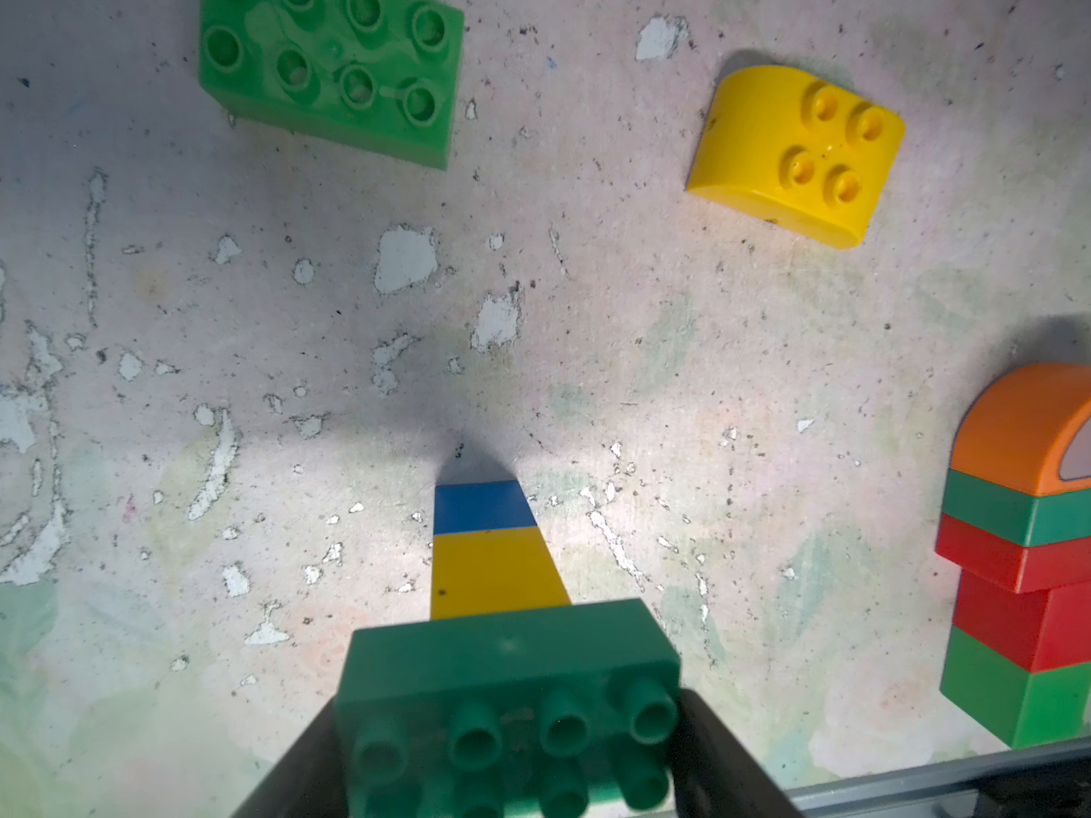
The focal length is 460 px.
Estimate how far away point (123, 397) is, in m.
0.15
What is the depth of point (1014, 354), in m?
0.18
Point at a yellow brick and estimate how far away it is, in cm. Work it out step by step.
Position in the image: (797, 143)
Opposite edges: (708, 117), (884, 184)
Size in the image = √((884 - 708)² + (184 - 117)²) = 188 px
True size ≈ 5.8 cm
Depth = focal length × true size / size in the image = 460 × 5.8 / 188 = 14.2 cm
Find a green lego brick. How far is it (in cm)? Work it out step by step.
Position in the image: (343, 72)
Opposite edges: (199, 60), (456, 87)
Size in the image = √((456 - 199)² + (87 - 60)²) = 258 px
True size ≈ 6.4 cm
Depth = focal length × true size / size in the image = 460 × 6.4 / 258 = 11.4 cm
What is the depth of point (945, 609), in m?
0.21
